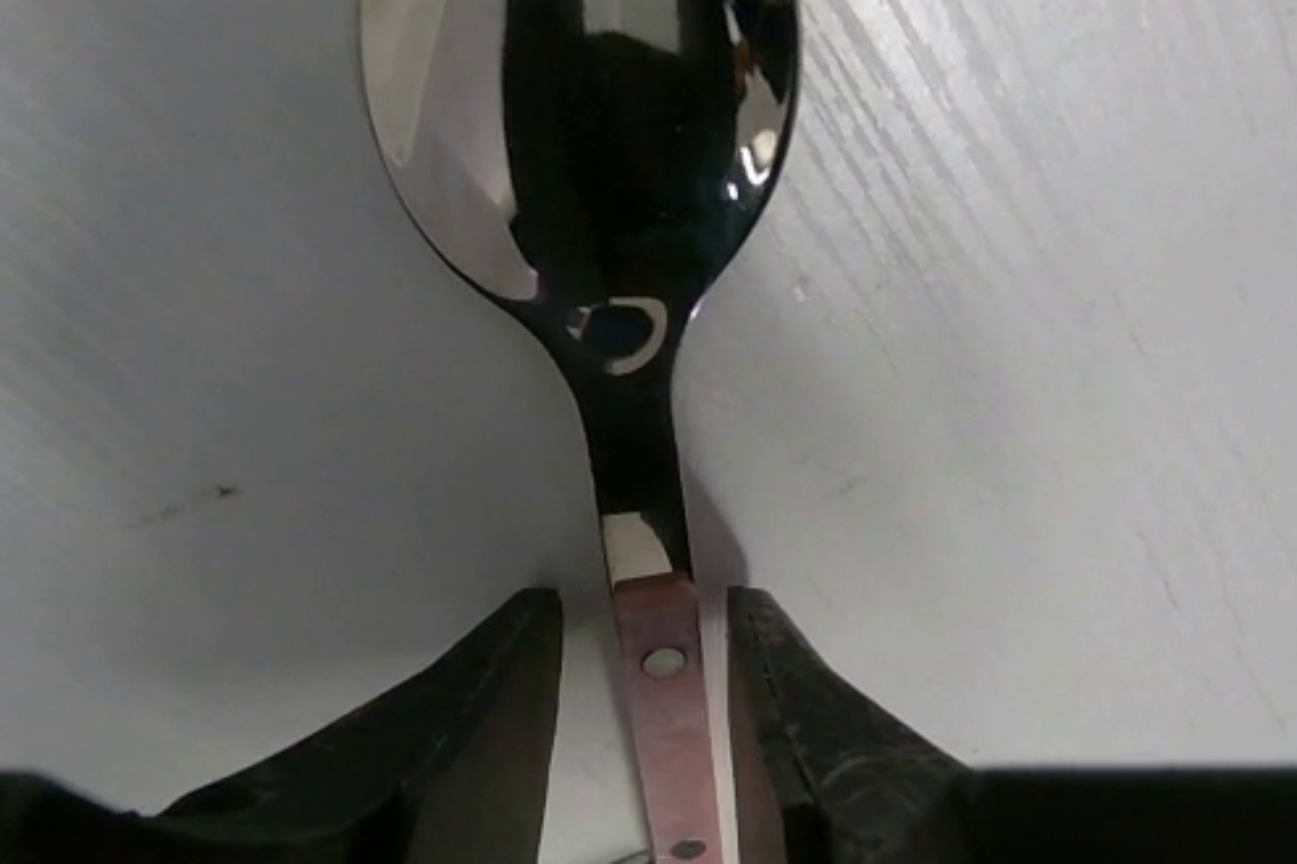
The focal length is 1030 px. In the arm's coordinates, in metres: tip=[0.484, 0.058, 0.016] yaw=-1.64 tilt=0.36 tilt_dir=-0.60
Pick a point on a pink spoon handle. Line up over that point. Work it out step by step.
Pink spoon handle: at (657, 615)
Going straight down, the gripper lands at: (639, 609)
Gap right in the picture ≈ 0.002 m
Gap up in the picture ≈ 0.002 m
Picture right, in the arm's axes = (cos(yaw), sin(yaw)) = (cos(-1.64), sin(-1.64)) = (-0.069, -0.998)
Picture up, in the arm's axes = (-sin(yaw), cos(yaw)) = (0.998, -0.069)
Move = gap right × picture right + gap up × picture up = 0.002 × (-0.069, -0.998) + 0.002 × (0.998, -0.069) = (0.002, -0.002) m
Target = tip + move = (0.484, 0.058) + (0.002, -0.002) = (0.486, 0.056) m
Length of the move = √(0.002² + (-0.002)²) = 0.003 m
Lined up before the move (within 0.02 m)? 0.003 < 0.02, so yes
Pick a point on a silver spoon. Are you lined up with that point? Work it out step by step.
Silver spoon: at (581, 38)
Going straight down, the gripper lands at: (639, 609)
Gap right in the picture ≈ -0.005 m
Gap up in the picture ≈ 0.078 m
Picture right, in the arm's axes = (cos(yaw), sin(yaw)) = (cos(-1.64), sin(-1.64)) = (-0.069, -0.998)
Picture up, in the arm's axes = (-sin(yaw), cos(yaw)) = (0.998, -0.069)
Move = gap right × picture right + gap up × picture up = -0.005 × (-0.069, -0.998) + 0.078 × (0.998, -0.069) = (0.078, 0.000) m
Target = tip + move = (0.484, 0.058) + (0.078, 0.000) = (0.562, 0.058) m
Length of the move = √(0.078² + 0.000²) = 0.078 m
Lined up (within 0.02 m)? 0.078 ≥ 0.02, so no
